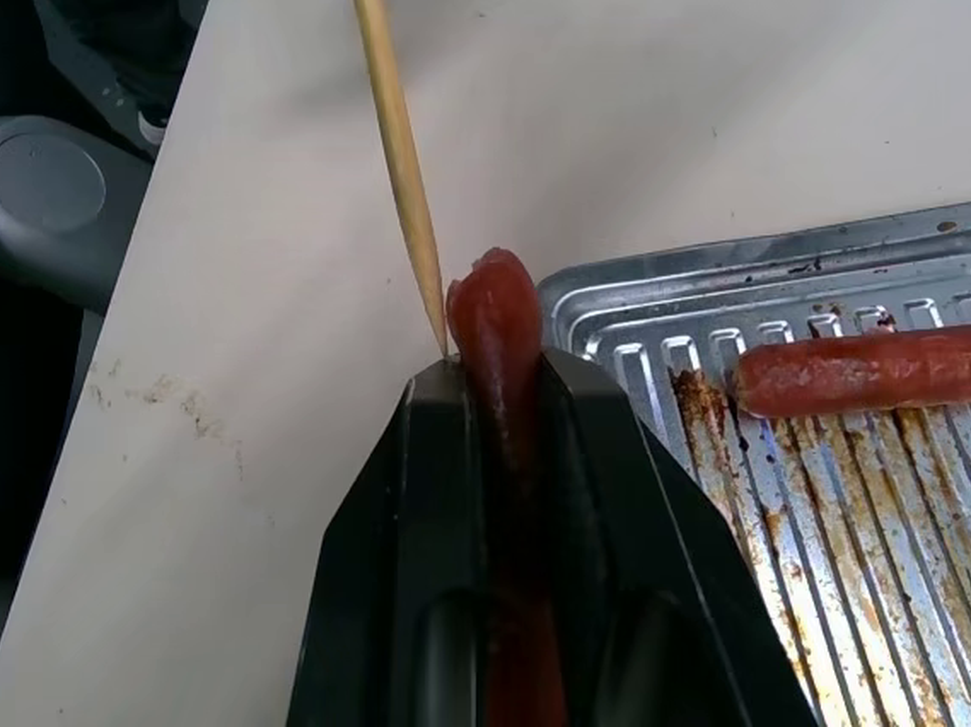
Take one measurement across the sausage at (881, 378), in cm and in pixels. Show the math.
True size: about 1.7 cm
Opposite edges: (877, 333), (885, 408)
Apparent size = sqrt((885 - 877)^2 + (408 - 333)^2) = 75 px
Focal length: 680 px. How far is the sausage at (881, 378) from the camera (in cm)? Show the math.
Depth = focal length * true size / apparent size = 680 * 1.7 / 75 = 15.4 cm
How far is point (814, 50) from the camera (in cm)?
21.4
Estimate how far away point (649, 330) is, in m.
0.173
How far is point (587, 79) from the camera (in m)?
0.211
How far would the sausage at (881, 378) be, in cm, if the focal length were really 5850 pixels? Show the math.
Depth = focal length * true size / apparent size = 5850 * 1.7 / 75 = 132.6 cm
